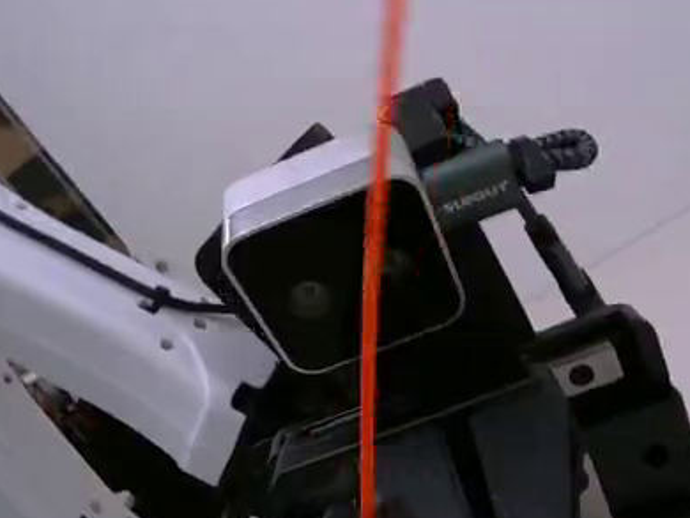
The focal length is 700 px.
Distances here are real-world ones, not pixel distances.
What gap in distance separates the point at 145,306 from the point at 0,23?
635mm

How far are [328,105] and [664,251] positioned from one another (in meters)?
0.404

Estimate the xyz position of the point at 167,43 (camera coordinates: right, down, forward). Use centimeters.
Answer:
(-19.5, -23.7, 77.6)

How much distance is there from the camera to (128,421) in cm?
29.1

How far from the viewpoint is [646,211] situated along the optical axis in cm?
79.8

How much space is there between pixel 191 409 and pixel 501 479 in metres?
0.167

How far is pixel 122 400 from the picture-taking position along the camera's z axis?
28.8cm

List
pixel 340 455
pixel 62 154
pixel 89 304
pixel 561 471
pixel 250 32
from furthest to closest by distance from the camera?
pixel 62 154 → pixel 250 32 → pixel 89 304 → pixel 340 455 → pixel 561 471

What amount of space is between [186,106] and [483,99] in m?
0.334

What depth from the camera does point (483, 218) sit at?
14.8 centimetres

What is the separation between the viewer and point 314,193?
13.5cm

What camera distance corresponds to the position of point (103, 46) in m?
0.783

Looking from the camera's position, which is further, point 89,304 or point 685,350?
point 685,350

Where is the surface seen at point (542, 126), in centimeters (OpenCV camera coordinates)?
(22.1, -14.8, 77.7)

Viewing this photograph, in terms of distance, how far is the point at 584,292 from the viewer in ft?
0.640

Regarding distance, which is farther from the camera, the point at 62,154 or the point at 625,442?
the point at 62,154

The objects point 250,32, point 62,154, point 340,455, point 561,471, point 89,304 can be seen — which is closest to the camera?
point 561,471

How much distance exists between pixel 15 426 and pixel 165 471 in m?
1.893

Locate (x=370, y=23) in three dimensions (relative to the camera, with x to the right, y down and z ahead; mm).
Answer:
(28, -253, 756)

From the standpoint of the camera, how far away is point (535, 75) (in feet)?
2.498

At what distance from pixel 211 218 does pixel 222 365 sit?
0.573 meters

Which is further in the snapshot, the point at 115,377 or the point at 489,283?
the point at 115,377

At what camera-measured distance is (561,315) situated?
0.767 metres
